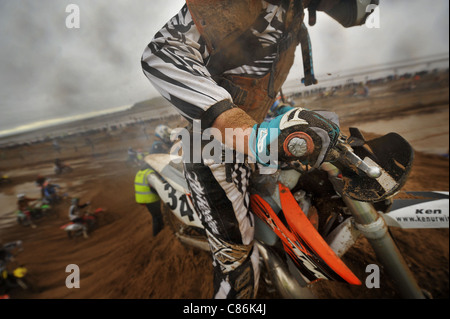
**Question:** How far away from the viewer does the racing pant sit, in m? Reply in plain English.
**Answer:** The range from the camera to the racing pant is 0.663 metres.

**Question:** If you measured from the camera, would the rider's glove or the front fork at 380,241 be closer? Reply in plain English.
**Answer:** Between the rider's glove and the front fork at 380,241, the one closer to the camera is the rider's glove.

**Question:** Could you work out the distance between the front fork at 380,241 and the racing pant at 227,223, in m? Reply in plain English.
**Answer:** Going straight from the front fork at 380,241 to the racing pant at 227,223 covers 0.438 metres.

